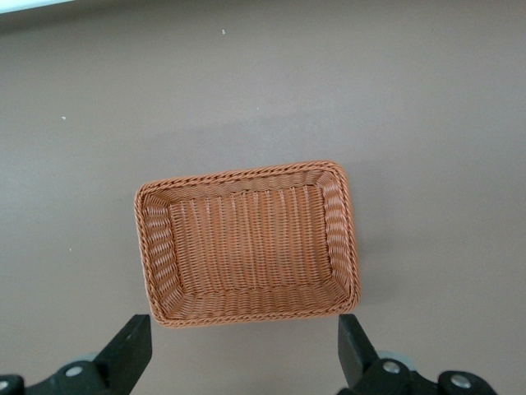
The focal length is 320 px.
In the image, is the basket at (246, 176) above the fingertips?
Yes.
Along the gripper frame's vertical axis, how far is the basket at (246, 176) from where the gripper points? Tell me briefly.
Just 7.1 centimeters up.
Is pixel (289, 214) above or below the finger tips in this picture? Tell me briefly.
Pixel (289, 214) appears above the finger tips in the picture.
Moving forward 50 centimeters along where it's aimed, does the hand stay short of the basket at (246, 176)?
no
